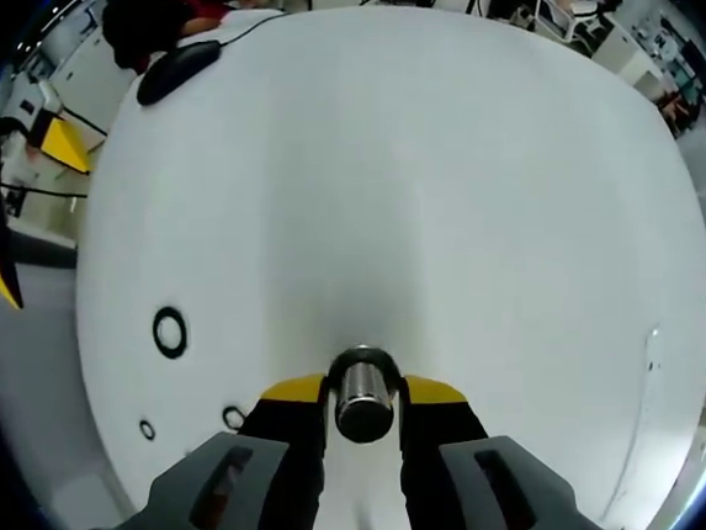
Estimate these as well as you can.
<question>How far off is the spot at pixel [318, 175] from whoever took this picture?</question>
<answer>Close to 15.5 cm.</answer>
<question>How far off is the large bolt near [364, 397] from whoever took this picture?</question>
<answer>Close to 7.1 cm.</answer>
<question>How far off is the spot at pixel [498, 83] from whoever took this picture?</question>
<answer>Close to 17.3 cm.</answer>
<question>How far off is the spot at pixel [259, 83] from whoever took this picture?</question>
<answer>Close to 17.5 cm.</answer>
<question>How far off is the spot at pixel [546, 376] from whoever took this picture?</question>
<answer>Close to 12.7 cm.</answer>
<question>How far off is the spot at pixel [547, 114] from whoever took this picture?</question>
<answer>Close to 16.7 cm.</answer>
